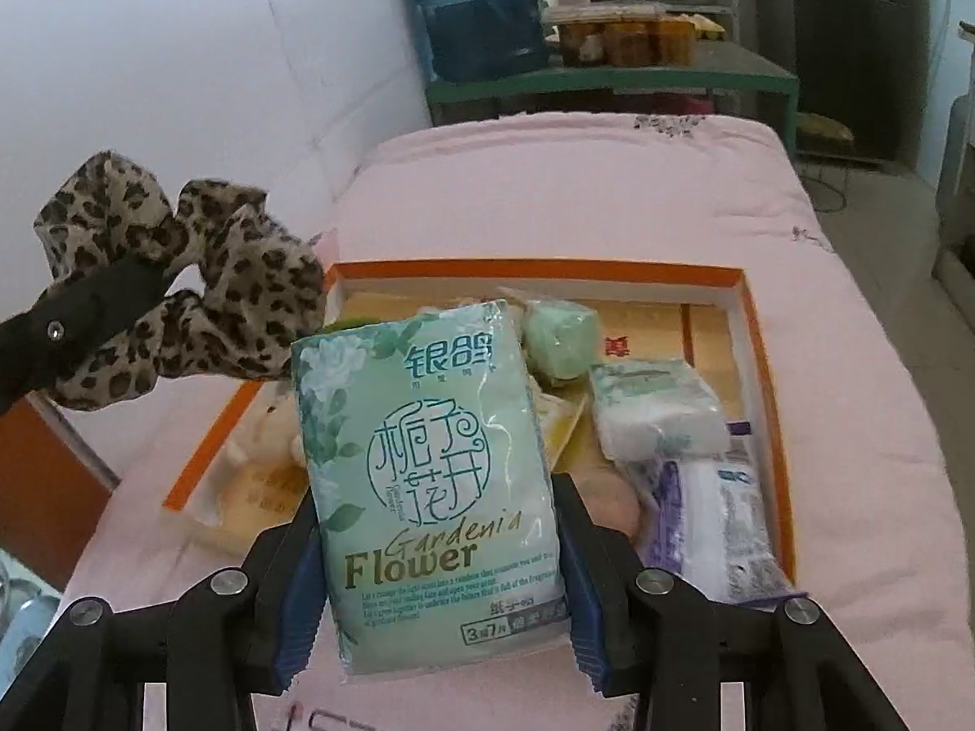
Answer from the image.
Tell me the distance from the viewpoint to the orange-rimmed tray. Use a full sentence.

The orange-rimmed tray has a depth from the camera of 249 millimetres.

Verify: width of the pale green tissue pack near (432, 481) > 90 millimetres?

No

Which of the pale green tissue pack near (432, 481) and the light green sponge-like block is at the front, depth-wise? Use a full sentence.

In the depth comparison of the pale green tissue pack near (432, 481) and the light green sponge-like block, the closer one is the pale green tissue pack.

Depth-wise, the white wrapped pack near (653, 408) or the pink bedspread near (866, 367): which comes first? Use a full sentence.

Between the white wrapped pack near (653, 408) and the pink bedspread, the one more in the foreground is the white wrapped pack.

